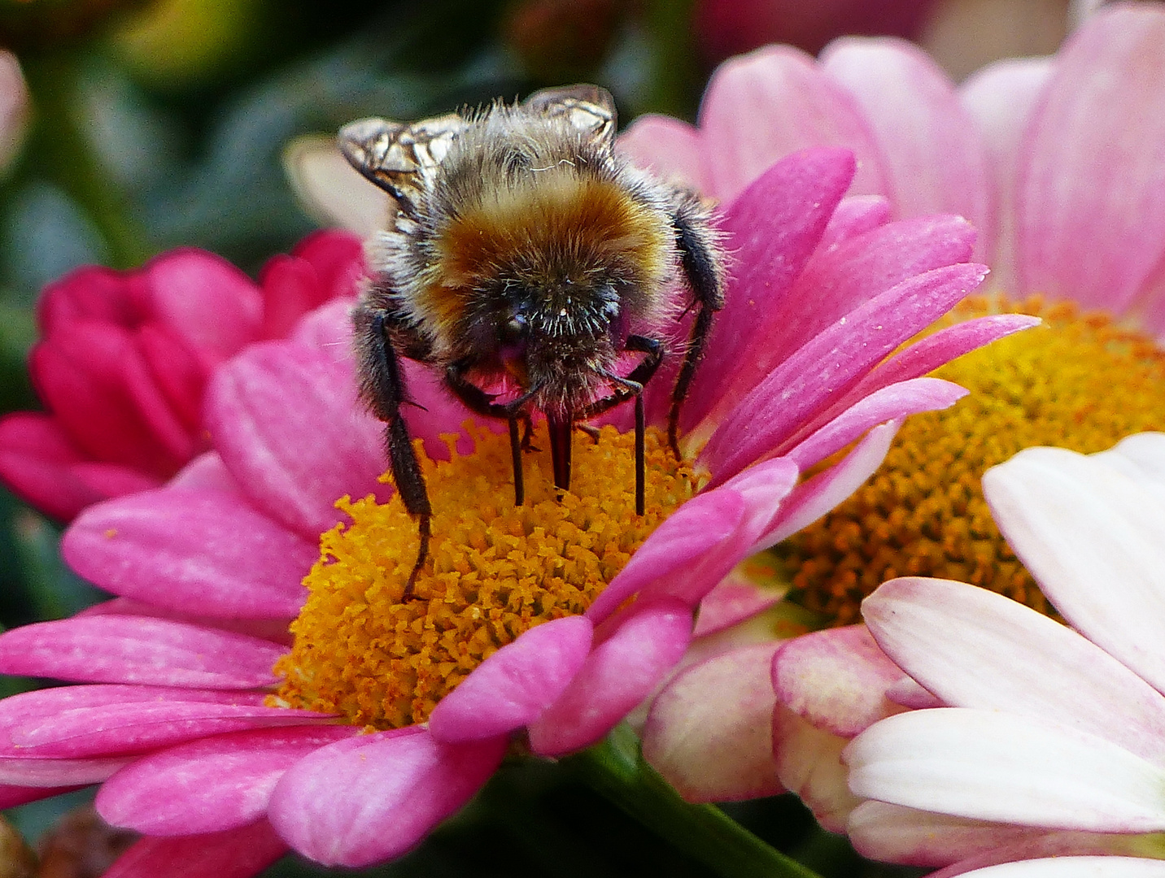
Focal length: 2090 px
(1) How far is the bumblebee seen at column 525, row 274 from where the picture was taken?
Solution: approx. 62 millimeters
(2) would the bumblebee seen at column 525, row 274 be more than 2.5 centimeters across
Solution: no
